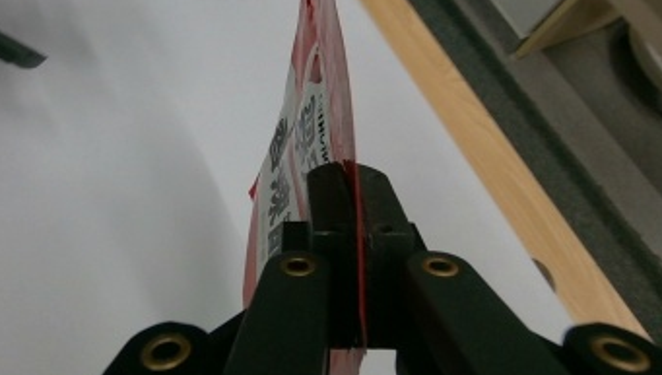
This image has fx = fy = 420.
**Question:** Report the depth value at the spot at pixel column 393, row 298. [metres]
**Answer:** approximately 0.082 metres

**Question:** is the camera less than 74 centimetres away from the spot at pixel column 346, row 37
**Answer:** yes

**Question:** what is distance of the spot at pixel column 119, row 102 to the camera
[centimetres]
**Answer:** approximately 36.5 centimetres

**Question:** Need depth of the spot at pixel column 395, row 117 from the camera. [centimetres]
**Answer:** approximately 44.6 centimetres

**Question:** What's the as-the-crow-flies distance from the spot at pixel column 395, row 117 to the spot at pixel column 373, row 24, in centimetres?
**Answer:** approximately 12.9 centimetres

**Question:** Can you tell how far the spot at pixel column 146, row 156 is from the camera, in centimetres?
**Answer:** approximately 35.3 centimetres

